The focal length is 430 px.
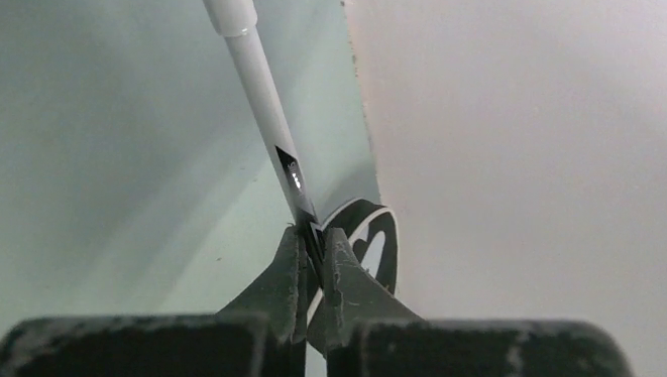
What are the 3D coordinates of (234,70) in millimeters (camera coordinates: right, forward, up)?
(-32, 139, 38)

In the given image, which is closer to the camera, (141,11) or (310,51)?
(141,11)

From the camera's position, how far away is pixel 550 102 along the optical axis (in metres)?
0.25

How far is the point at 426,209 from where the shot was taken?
1.329ft

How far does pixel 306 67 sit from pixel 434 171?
190mm

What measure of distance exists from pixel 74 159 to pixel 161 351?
7.6 centimetres

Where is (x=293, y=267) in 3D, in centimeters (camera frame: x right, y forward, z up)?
(-1.0, 10.5, -1.9)

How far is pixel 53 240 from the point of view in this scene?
0.301ft

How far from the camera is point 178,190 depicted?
126mm

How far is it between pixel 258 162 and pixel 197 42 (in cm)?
5.6

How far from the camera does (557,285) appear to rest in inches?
17.43

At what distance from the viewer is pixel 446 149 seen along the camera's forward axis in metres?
0.32

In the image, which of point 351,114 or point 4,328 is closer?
point 4,328

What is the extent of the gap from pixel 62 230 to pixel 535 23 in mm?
214

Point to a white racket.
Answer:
[251, 64]

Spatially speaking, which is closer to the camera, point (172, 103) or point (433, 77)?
point (172, 103)

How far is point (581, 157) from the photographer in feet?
0.90

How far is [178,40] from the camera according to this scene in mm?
113
